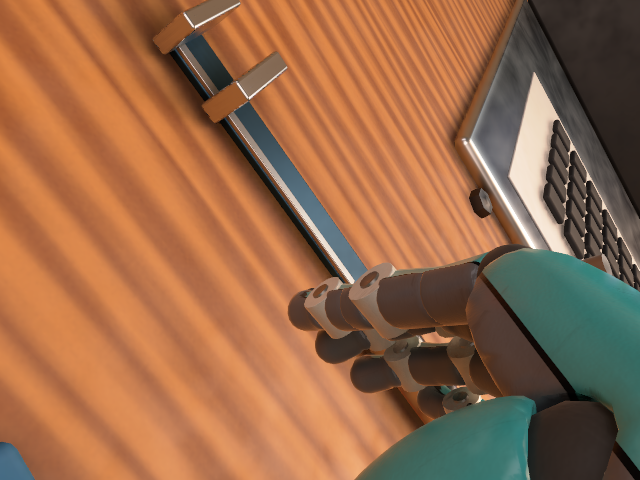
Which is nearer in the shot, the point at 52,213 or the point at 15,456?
the point at 15,456

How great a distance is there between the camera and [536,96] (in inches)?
31.91

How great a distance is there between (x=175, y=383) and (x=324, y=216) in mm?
147

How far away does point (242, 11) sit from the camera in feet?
1.234

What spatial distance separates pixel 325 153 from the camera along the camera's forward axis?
1.298 ft

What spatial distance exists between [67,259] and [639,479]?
0.219 metres

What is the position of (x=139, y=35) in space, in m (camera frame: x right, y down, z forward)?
(-0.089, -0.101, 0.299)

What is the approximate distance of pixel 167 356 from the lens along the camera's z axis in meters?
0.249

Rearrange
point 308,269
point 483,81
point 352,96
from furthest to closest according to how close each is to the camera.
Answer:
point 483,81 → point 352,96 → point 308,269

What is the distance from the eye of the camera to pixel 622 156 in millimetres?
1079

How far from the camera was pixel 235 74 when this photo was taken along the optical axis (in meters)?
0.349

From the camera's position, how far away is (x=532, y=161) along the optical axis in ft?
2.264

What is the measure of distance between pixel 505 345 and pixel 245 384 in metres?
0.221

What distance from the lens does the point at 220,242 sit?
11.60 inches

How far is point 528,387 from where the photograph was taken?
6.4 centimetres

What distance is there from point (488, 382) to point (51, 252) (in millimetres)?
174

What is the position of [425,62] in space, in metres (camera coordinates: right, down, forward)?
(0.103, -0.174, 0.592)

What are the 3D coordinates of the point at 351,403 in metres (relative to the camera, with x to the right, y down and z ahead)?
(0.017, 0.089, 0.331)

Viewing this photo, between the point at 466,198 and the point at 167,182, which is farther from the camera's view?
the point at 466,198

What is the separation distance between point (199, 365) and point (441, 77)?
45.1cm

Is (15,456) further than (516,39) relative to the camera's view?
No

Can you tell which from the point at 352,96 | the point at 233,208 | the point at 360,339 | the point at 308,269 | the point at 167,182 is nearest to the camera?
the point at 360,339

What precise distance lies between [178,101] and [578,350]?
0.275 meters
